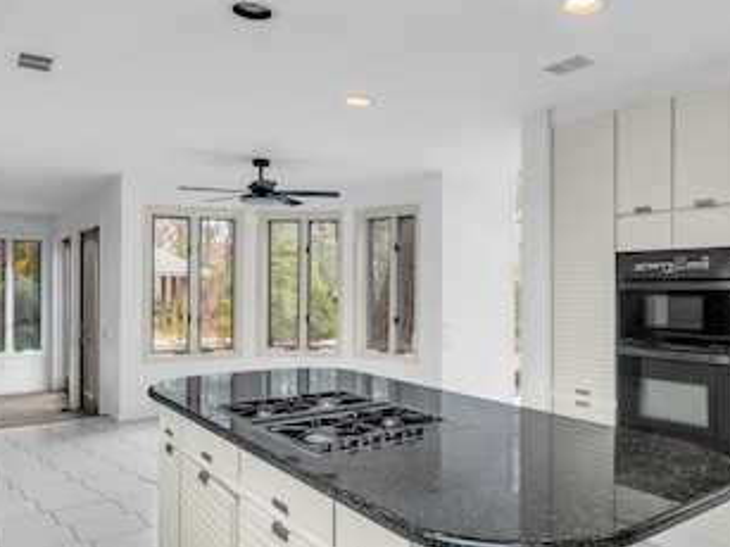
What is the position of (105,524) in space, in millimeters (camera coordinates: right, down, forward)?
(-1399, 1399, 4096)

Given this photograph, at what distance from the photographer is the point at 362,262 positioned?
754 centimetres

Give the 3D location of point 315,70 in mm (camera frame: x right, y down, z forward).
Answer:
(-222, -1002, 3450)

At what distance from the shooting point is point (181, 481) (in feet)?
8.99

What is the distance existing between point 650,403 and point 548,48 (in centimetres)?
183

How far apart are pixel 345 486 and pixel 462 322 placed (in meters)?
5.14

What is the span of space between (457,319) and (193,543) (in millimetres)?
4301

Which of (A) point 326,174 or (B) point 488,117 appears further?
(A) point 326,174

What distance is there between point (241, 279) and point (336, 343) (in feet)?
3.97

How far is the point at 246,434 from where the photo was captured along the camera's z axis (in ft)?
6.99

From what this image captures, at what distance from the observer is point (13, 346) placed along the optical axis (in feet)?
30.9

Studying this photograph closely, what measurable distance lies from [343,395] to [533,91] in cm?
198

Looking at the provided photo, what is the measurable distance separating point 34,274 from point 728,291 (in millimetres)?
8945

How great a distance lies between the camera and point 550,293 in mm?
3902

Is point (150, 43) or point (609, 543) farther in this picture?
point (150, 43)

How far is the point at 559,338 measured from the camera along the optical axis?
3.84m

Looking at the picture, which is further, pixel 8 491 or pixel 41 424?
pixel 41 424

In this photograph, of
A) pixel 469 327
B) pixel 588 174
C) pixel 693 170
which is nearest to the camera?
pixel 693 170

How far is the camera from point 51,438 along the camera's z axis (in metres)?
6.45

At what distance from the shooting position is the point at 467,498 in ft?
4.77

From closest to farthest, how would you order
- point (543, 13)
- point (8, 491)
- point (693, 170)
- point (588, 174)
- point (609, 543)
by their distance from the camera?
point (609, 543) < point (543, 13) < point (693, 170) < point (588, 174) < point (8, 491)

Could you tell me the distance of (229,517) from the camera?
2.26 meters

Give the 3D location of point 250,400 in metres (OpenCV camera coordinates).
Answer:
(-0.41, 0.49, 2.71)
